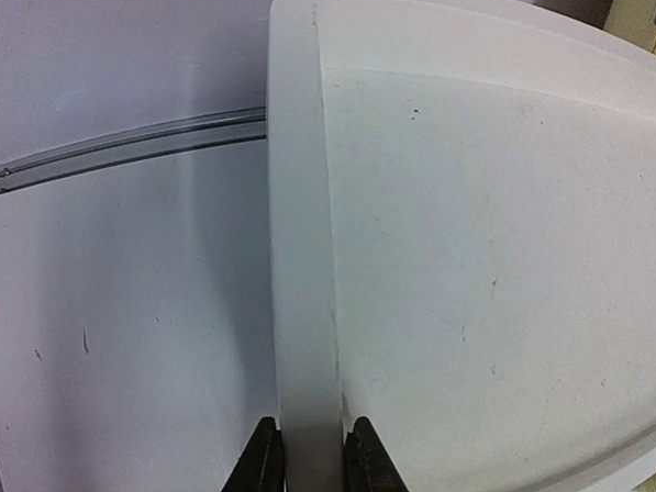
(1) Compare the depth of the surface at (355, 104) and the surface at (120, 59); which is closer to the camera?
Solution: The surface at (355, 104)
(2) Compare the depth of the surface at (23, 241) and the surface at (502, 477); which is closer to the camera?
Solution: The surface at (502, 477)
(3) Compare the depth of the surface at (379, 102) and the surface at (201, 194); which is closer to the camera?
Solution: The surface at (379, 102)
(4) I want to know how far the surface at (513, 182) is from the camera. In m, please.
Solution: 0.128 meters
(5) Let me check the distance from the surface at (355, 104) to the surface at (120, 59). In m, please.
Solution: 0.299 meters
